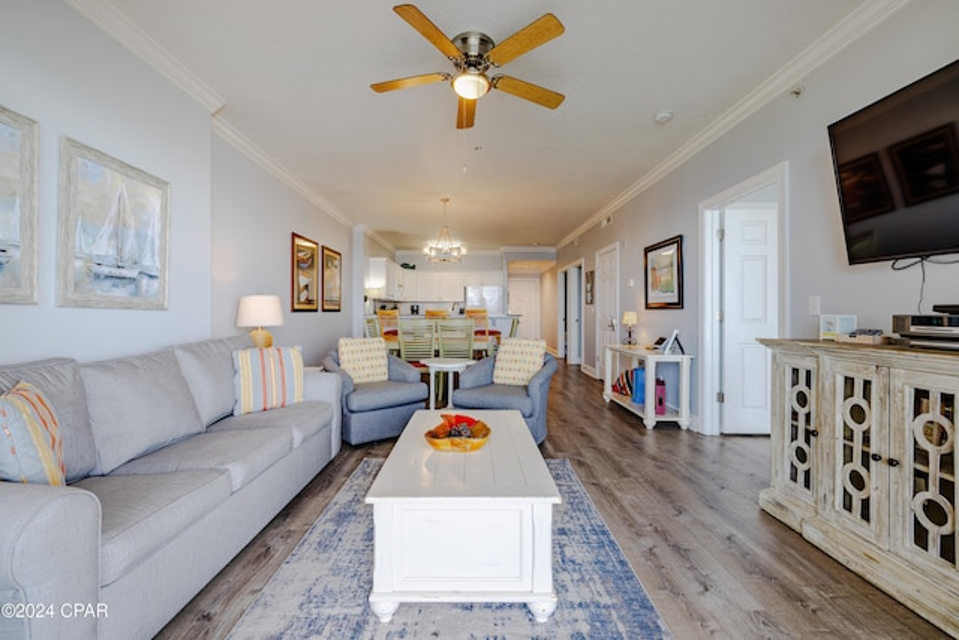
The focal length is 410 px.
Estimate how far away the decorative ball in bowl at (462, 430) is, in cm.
207.4
